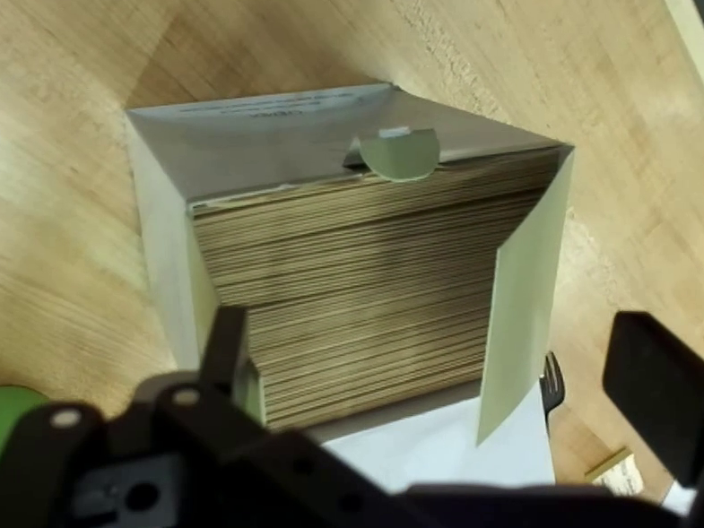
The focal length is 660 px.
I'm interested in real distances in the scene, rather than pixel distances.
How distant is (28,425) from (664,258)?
561mm

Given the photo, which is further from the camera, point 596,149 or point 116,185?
point 596,149

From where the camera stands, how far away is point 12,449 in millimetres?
95

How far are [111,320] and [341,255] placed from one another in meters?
0.192

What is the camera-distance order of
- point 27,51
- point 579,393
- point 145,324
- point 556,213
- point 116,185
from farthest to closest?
point 579,393 → point 145,324 → point 116,185 → point 27,51 → point 556,213

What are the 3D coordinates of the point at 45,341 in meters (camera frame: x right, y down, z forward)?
(-0.176, 0.045, 0.367)

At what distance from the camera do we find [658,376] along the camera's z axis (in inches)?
5.59

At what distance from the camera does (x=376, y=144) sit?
9.13 inches

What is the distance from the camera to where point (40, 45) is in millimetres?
307

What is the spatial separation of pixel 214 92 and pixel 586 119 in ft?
0.871

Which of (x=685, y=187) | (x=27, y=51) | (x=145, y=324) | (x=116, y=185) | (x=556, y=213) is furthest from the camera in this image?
(x=685, y=187)

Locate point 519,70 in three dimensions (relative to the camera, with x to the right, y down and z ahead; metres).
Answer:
(0.107, -0.124, 0.429)

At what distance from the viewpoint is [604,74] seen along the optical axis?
461mm

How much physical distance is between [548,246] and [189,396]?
0.609 ft

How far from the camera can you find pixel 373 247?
0.832 ft

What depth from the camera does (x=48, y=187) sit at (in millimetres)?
334

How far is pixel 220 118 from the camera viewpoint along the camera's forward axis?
1.106 feet

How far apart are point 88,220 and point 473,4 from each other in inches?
10.10

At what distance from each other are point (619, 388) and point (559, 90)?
0.333m

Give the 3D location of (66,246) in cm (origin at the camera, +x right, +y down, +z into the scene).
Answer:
(-15.6, -1.0, 35.0)

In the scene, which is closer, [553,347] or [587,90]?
[587,90]

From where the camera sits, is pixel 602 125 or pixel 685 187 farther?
pixel 685 187

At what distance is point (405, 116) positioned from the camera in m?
0.323
